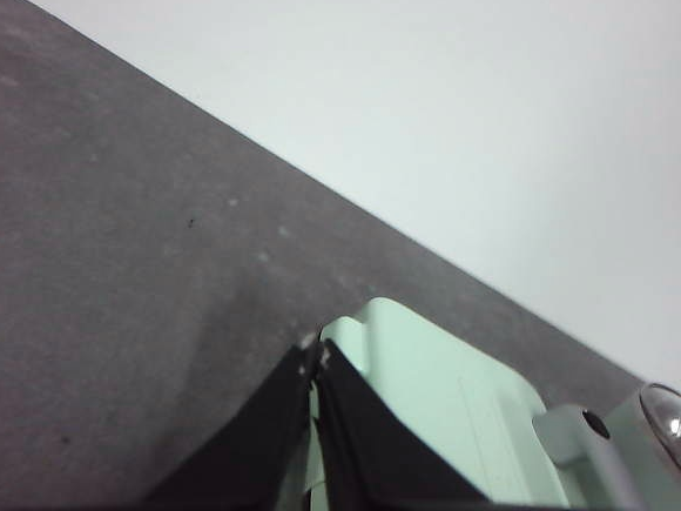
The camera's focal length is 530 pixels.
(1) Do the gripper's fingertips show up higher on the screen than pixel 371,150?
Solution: no
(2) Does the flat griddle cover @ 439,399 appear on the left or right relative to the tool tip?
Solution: right
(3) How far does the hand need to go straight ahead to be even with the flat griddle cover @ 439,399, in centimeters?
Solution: 15.8
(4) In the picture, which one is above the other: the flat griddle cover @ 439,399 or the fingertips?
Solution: the fingertips
